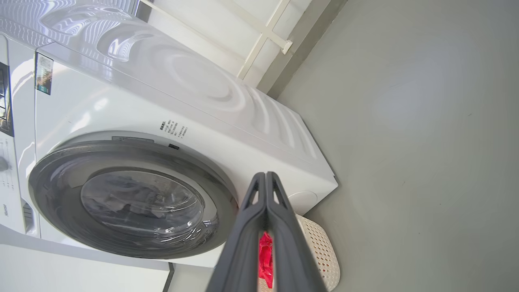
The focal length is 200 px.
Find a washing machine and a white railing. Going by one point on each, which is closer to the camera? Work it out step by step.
Washing machine: pixel (141, 136), depth ≈ 42.3 cm
White railing: pixel (264, 27), depth ≈ 117.5 cm
Depths: 42.3 < 117.5
Closer: washing machine
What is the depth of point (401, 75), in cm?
58.7
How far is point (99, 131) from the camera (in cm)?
40.5
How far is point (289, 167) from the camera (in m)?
0.530
